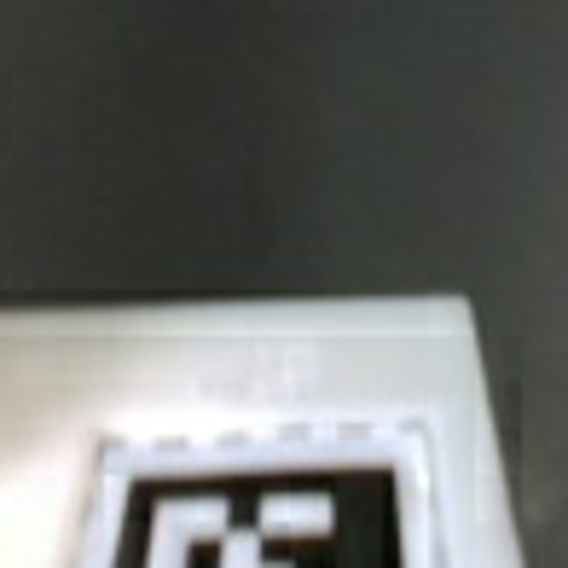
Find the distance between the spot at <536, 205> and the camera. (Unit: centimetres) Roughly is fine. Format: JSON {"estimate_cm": 14}
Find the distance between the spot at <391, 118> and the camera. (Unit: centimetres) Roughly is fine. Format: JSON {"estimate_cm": 14}
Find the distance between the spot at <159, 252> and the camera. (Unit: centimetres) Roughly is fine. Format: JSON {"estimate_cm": 14}
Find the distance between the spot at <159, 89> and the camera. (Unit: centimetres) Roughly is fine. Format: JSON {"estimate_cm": 14}
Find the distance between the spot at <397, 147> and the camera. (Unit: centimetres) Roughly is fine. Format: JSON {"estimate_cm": 14}
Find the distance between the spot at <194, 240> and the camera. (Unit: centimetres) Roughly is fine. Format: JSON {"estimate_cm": 14}
